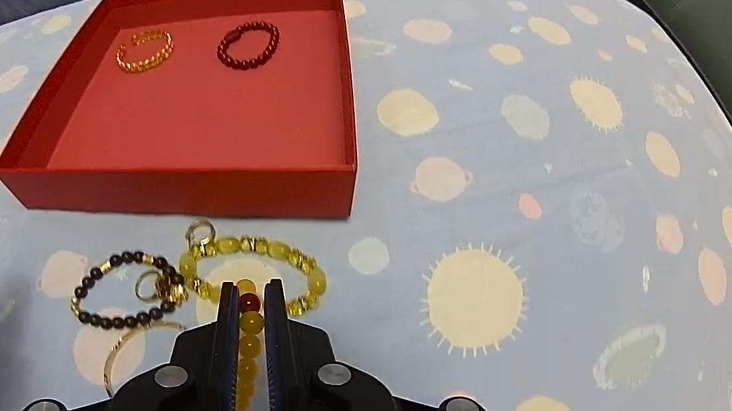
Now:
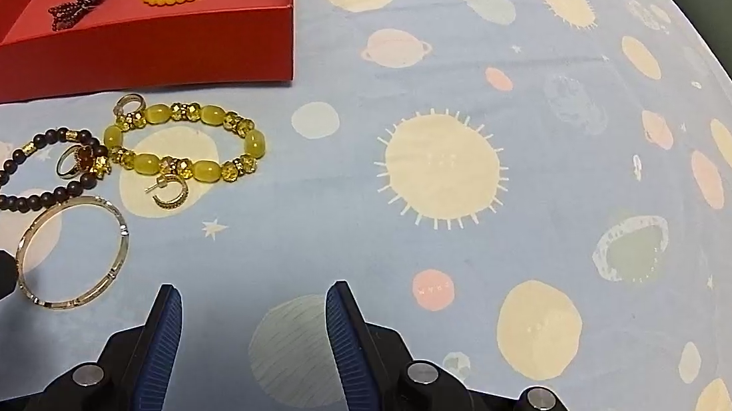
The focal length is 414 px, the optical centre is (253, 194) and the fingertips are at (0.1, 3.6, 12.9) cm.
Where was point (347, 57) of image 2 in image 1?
[397, 189]
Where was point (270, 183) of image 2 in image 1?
[328, 317]
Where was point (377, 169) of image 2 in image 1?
[420, 304]
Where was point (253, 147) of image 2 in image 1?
[315, 286]
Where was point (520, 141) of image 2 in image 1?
[543, 268]
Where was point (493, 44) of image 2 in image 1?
[527, 166]
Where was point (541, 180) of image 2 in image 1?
[558, 304]
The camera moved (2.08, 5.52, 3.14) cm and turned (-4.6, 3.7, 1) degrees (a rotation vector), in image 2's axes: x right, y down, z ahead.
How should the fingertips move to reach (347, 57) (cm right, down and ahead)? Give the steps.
Same point in image 1: (397, 189)
Lens distortion: too large to triangulate
Estimated depth ≈ 23.0 cm
Right of the camera ≈ 5.6 cm
Down from the camera ≈ -8.1 cm
From the fingertips = (right, down, depth) - fingertips = (5.6, -8.1, 23.0) - (0.1, 3.6, 12.9) = (5.5, -11.7, 10.1) cm
If I closed now, would that point be between the fingertips? no
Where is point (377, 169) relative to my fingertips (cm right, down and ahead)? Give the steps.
Same point in image 1: (420, 304)
Lens distortion: too large to triangulate
Estimated depth ≈ 19.2 cm
Right of the camera ≈ 6.0 cm
Down from the camera ≈ -1.2 cm
From the fingertips = (right, down, depth) - fingertips = (6.0, -1.2, 19.2) - (0.1, 3.6, 12.9) = (5.9, -4.8, 6.3) cm
If I closed now, would that point be between the fingertips? no
